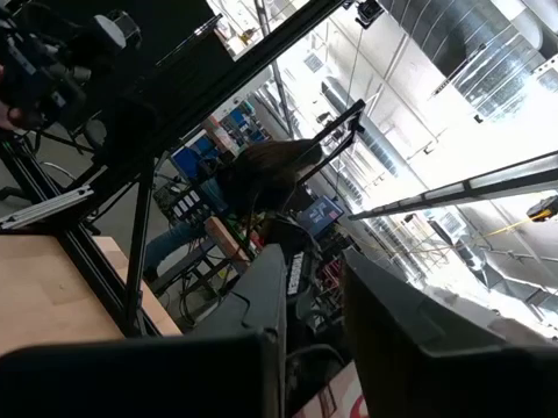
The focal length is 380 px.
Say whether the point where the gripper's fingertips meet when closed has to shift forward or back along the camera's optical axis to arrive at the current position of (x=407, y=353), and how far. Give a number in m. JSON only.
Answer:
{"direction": "back", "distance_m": 0.050}

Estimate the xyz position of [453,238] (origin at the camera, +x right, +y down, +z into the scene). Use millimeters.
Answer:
(2216, 376, 4760)

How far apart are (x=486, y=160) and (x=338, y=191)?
1821mm

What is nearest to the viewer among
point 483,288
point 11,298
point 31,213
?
point 11,298

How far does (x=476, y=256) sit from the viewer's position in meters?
4.74

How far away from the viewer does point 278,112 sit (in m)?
4.58

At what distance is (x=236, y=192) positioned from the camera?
2.24 meters

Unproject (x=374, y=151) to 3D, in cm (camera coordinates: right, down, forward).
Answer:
(120.5, -72.3, 473.5)

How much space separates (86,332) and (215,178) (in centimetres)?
174.5

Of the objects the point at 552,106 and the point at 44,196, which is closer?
the point at 44,196

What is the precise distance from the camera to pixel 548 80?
223.8 cm

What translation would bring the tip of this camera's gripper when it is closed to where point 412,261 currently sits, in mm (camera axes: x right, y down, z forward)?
(1694, 659, 4716)

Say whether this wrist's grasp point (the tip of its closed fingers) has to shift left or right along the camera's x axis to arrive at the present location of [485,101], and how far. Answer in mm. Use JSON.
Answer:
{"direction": "right", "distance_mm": 1461}

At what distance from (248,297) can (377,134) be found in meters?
4.90

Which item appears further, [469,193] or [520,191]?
[469,193]

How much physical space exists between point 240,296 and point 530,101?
2.98m

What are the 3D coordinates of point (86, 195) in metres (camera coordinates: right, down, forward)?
(-0.361, -0.025, 0.705)

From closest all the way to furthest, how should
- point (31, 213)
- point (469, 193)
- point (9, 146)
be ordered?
point (31, 213) < point (9, 146) < point (469, 193)

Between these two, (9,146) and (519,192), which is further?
(519,192)

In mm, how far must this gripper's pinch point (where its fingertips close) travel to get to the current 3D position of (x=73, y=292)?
653

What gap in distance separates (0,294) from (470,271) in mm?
5129

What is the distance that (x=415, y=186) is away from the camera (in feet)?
15.32

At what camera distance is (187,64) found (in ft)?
10.33

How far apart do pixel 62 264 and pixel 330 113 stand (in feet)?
13.81

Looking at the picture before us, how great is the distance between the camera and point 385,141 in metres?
4.71

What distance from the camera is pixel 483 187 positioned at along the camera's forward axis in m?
2.65

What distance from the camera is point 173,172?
3647 millimetres
